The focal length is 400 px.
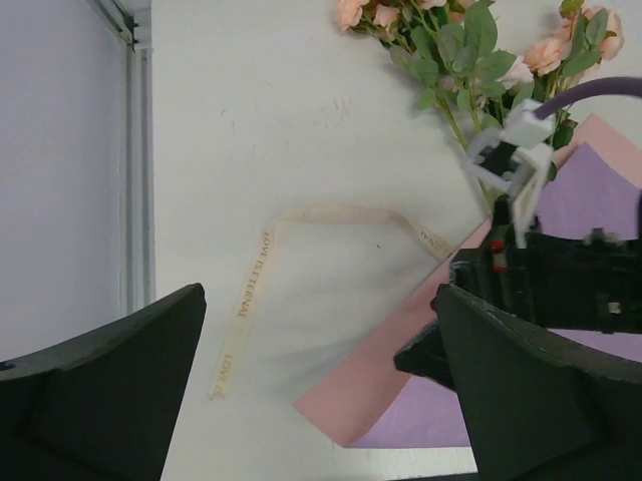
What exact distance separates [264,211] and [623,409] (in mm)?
481

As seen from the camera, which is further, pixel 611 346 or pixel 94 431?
pixel 611 346

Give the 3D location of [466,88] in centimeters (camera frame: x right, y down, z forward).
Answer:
(17.5, -19.3, 47.6)

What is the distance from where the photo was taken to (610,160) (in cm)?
49.6

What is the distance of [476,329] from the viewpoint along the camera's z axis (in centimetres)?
11.0

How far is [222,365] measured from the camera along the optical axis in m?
0.485

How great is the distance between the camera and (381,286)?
48.8cm

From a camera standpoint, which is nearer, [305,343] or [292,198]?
[305,343]

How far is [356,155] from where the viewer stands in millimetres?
521

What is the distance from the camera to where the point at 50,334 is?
416 millimetres

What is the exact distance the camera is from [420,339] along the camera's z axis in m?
0.275

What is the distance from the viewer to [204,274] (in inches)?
20.03

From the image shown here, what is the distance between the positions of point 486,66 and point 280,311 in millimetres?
384

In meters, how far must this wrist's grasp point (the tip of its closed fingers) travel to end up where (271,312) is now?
0.355

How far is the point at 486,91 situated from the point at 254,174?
0.307 m

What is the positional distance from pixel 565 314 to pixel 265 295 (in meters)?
0.343

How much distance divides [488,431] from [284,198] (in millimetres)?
441

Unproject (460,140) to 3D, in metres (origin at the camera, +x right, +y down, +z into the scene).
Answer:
(0.176, -0.136, 0.502)

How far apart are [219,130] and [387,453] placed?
1.519 feet

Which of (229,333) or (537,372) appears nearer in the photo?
(537,372)

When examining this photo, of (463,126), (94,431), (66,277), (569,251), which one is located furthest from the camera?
(463,126)

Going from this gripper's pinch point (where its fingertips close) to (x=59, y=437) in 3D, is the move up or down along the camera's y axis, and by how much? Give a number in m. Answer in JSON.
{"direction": "down", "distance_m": 0.016}

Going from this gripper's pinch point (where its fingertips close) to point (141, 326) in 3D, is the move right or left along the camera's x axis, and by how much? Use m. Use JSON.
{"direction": "left", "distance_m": 0.044}

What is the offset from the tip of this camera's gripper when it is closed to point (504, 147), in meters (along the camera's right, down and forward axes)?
(0.107, -0.075, 0.078)

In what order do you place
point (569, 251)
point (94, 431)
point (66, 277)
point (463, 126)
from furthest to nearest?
point (463, 126)
point (66, 277)
point (569, 251)
point (94, 431)

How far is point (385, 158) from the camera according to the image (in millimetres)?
518

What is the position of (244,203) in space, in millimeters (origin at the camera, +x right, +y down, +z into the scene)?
(-105, -57, 522)
